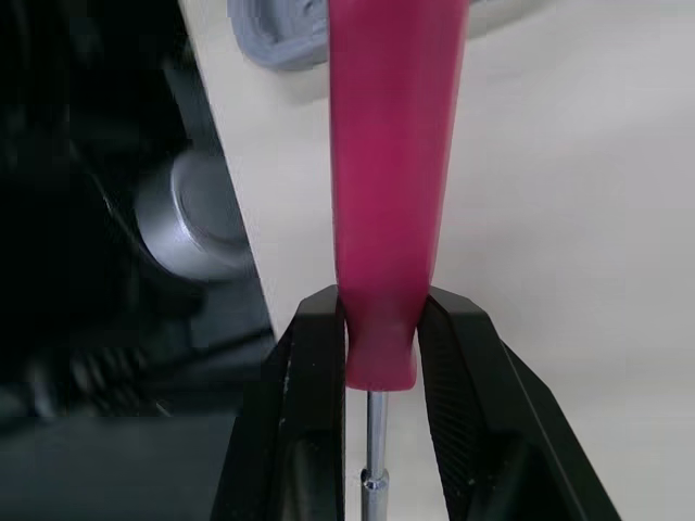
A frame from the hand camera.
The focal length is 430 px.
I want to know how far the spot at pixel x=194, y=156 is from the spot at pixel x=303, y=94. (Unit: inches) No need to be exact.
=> roughly 5 in
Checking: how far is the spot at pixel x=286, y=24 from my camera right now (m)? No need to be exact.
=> That's 0.17 m.
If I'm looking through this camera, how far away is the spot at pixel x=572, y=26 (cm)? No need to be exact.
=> Depth: 14 cm.
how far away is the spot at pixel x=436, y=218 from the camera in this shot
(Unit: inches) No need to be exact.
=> The spot at pixel x=436, y=218 sits about 3 in away.
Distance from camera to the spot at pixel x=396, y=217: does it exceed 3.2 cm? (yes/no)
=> yes
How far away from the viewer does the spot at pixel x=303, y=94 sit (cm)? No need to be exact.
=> Somewhere near 17 cm.
